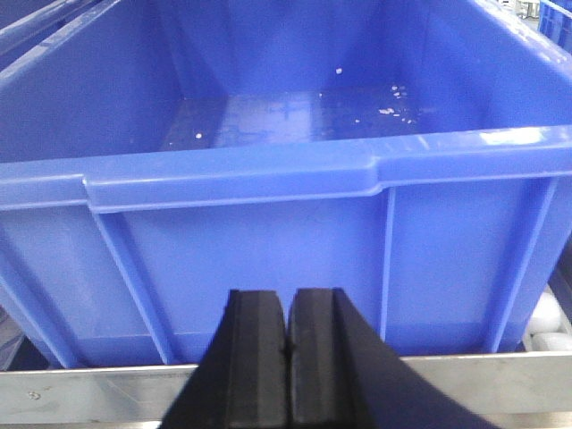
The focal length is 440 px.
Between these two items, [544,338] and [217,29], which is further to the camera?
[217,29]

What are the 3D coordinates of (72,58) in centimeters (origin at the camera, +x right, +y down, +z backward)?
(-17.6, -11.6, -36.7)

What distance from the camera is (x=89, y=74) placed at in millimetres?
392

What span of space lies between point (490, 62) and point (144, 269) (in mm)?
264

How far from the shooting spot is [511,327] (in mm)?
264

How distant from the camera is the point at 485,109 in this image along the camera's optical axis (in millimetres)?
321

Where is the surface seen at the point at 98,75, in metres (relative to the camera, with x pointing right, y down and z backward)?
(-0.171, -0.114, -0.406)

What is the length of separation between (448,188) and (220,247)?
11.3 centimetres

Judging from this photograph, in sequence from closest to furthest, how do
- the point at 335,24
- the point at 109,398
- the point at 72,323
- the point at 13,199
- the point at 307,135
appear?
the point at 13,199, the point at 72,323, the point at 109,398, the point at 307,135, the point at 335,24

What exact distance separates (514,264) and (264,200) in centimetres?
13.8

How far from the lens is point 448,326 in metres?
0.270

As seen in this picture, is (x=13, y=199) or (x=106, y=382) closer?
(x=13, y=199)

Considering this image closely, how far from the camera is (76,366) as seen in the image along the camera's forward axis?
0.972ft

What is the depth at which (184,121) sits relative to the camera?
0.595 meters

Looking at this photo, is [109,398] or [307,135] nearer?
[109,398]

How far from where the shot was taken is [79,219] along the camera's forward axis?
21.5 centimetres

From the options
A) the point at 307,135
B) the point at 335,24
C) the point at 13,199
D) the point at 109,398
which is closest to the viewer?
the point at 13,199

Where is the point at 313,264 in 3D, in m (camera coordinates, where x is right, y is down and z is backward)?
(0.014, 0.034, -0.233)

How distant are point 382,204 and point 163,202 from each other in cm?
9.8

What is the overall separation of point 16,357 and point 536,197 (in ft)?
1.076

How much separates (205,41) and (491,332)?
20.15 inches

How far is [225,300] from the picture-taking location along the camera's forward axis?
0.251 m

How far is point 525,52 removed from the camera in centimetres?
26.0
